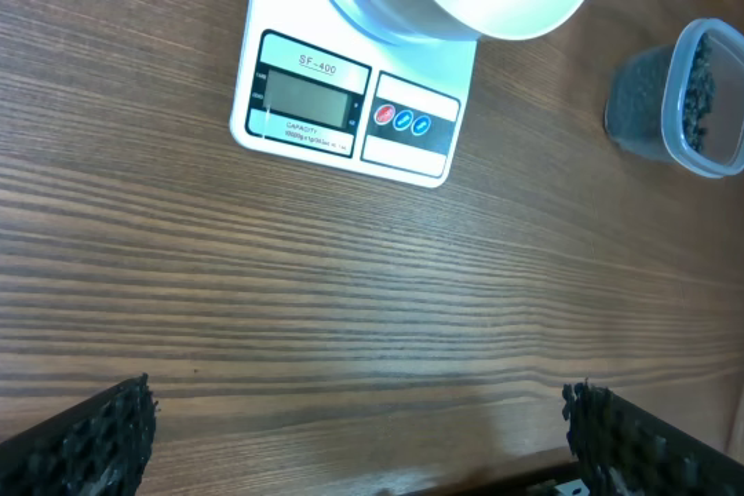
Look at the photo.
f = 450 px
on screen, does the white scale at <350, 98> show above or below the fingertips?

above

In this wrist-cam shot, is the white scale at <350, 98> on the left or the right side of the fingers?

left

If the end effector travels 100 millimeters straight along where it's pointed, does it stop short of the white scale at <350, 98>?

yes

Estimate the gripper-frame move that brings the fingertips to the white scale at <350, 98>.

12 millimeters left, 36 millimeters up and 205 millimeters forward

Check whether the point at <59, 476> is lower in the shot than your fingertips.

yes

